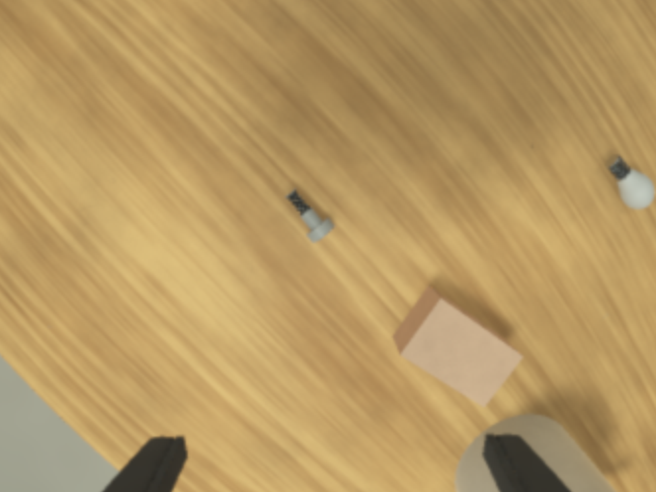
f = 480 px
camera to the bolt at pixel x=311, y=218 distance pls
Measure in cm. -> Somewhere near 25.0 cm.
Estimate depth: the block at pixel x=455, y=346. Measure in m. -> 0.241 m, roughly.
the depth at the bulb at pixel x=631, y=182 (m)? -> It's 0.240 m away.
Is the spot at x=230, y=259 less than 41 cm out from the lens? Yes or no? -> Yes.
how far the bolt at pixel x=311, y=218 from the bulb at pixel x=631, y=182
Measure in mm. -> Roughly 186 mm.
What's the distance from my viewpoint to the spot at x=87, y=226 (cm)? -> About 25.9 cm from the camera.
